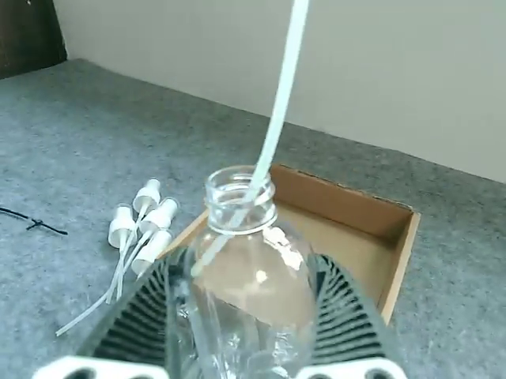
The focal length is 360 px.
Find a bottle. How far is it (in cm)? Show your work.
Location: (251, 307)
Endpoints: (185, 275), (314, 269)
Span in the image = √((314 − 185)² + (275 − 269)²) = 129 px
Physical span ≈ 3.9 cm
Depth = focal length × physical span / span in the image = 360 × 3.9 / 129 = 10.9 cm
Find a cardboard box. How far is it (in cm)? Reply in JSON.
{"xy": [364, 230], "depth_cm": 32.5}
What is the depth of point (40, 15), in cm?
60.4
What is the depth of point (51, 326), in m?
0.24
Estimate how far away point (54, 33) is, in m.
0.63
